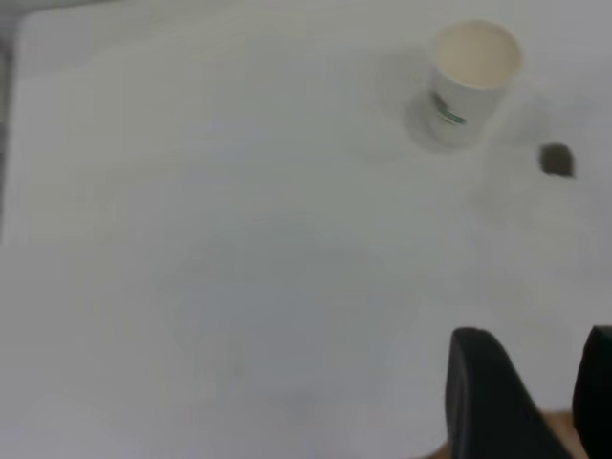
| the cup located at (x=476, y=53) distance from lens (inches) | 24.0 |
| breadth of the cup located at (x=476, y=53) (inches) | 3.0 |
